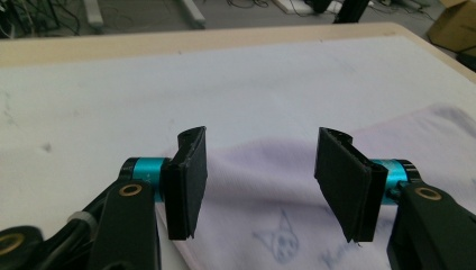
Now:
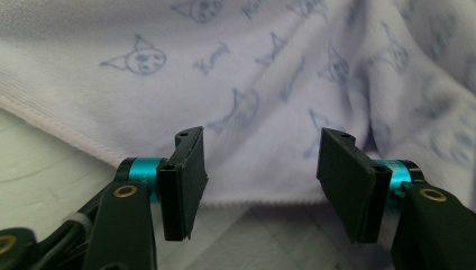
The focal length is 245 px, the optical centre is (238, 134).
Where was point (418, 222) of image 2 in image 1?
on the gripper
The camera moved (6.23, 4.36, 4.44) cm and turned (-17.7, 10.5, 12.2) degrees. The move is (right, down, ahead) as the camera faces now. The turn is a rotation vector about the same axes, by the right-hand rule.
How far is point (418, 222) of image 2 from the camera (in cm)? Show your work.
Match in image 1: it moves with the camera, so can't triangulate
Estimated depth ≈ 5.8 cm
